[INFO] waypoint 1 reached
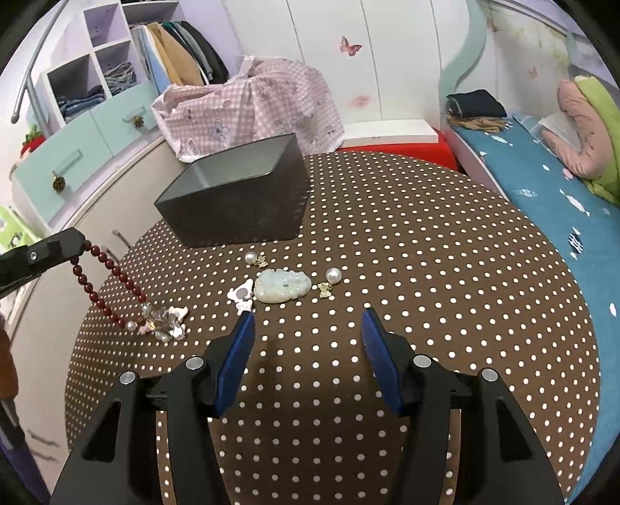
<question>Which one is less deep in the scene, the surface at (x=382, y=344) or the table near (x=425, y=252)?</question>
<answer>surface at (x=382, y=344)</answer>
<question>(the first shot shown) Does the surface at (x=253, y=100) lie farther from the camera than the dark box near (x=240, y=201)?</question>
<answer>Yes.</answer>
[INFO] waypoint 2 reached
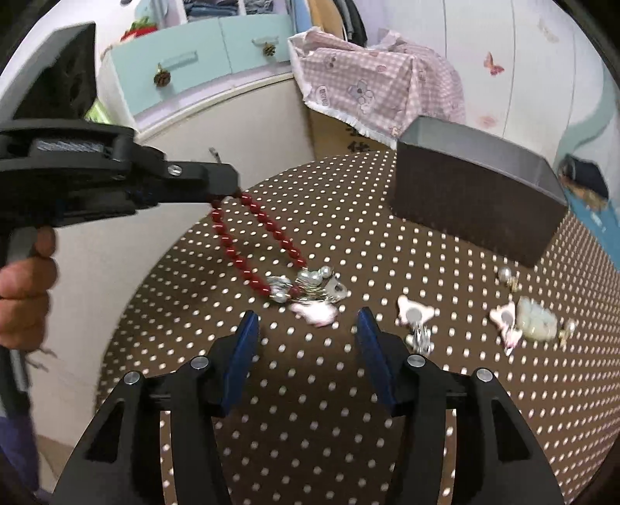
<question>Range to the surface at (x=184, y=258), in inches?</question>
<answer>7.8</answer>
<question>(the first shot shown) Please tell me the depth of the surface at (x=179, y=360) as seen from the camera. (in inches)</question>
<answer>6.3</answer>
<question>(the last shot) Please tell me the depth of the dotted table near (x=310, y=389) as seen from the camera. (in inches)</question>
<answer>4.6</answer>
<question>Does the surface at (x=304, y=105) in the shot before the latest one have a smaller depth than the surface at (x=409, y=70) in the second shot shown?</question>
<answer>No.</answer>
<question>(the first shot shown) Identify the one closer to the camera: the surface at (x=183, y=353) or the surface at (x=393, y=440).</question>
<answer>surface at (x=393, y=440)</answer>
